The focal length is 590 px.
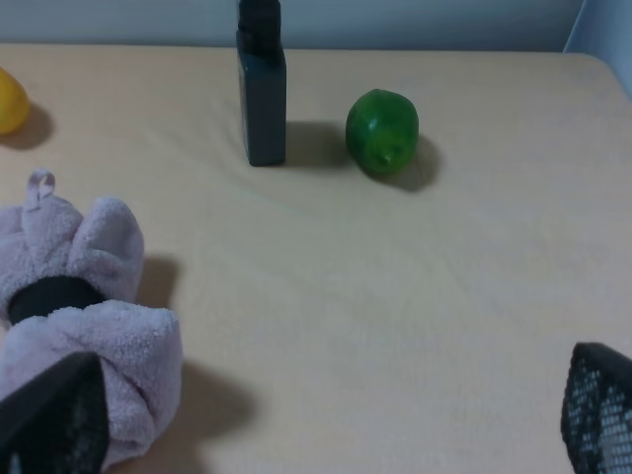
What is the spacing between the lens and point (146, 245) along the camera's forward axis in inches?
18.39

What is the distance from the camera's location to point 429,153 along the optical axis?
554 millimetres

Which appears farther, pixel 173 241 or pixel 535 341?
pixel 173 241

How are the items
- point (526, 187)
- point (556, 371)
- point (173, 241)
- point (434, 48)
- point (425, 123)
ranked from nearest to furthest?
point (556, 371)
point (173, 241)
point (526, 187)
point (425, 123)
point (434, 48)

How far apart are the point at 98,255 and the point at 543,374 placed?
12.05 inches

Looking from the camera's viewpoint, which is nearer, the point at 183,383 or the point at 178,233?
the point at 183,383

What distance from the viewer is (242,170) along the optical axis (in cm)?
52.7

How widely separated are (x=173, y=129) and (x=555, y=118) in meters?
0.374

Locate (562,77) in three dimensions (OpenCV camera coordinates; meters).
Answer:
(0.266, -0.175, 0.643)

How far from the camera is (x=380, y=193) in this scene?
1.697 ft

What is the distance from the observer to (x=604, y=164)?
1.821 ft

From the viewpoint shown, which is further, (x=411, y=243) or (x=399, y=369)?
(x=411, y=243)

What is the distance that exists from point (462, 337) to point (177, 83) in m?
0.379

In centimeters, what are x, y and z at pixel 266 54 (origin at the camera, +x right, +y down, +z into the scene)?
(-3.7, -14.5, 46.5)

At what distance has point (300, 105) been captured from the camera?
0.592m

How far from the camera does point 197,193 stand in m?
0.507

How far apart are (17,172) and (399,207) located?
0.327 metres

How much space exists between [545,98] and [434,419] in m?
0.385

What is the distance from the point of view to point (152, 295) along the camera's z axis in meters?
0.437

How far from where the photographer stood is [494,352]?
0.419m

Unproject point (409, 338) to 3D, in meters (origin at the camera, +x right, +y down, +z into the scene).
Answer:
(0.068, 0.069, 0.423)

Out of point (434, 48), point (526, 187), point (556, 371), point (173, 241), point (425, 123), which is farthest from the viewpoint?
point (434, 48)

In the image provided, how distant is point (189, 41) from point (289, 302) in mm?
368
